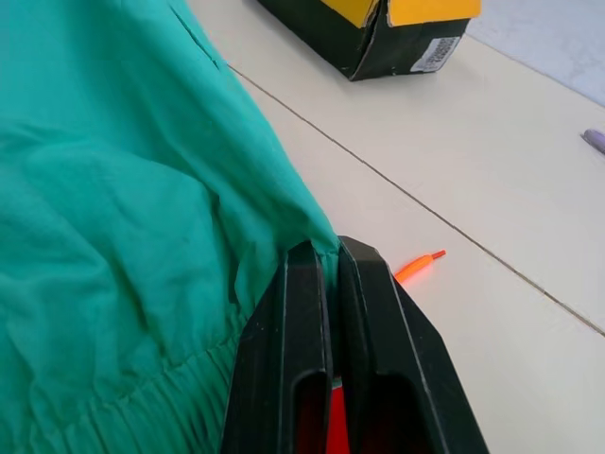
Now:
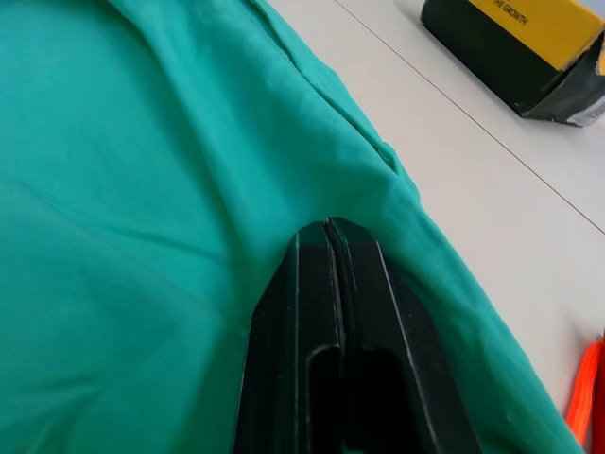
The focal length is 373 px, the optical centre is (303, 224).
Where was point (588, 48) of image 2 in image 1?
[377, 3]
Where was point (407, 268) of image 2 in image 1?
moved
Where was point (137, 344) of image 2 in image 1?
out of view
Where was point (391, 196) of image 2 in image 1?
moved
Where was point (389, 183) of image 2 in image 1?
moved
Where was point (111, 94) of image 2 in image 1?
out of view
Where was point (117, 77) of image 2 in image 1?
out of view
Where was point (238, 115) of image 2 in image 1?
out of view
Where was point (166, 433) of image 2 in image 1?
out of view
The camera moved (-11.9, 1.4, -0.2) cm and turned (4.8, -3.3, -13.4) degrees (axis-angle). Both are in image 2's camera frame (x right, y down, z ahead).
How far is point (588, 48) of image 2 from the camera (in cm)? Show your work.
Match in image 1: (377, 3)
Lens distortion: small
Corrected for the turn = (377, 3) rotated by (-4.8, 3.3, 13.4) degrees = (440, 64)
Parallax in x = 440 - 588 = -148 px
Pixels from centre = 440 - 303 = 137 px
Depth = (focal length * move right - pixels from centre * move ahead) / parallax = (373 * (-11.9) - 137 * (-0.2)) / (-148) = (-4438.7 - (-27.4)) / (-148) = -4411.3 / (-148) = 29.8 cm
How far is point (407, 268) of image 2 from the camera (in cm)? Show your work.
Match in image 1: it moved, so can't triangulate
Depth: about 8.0 cm
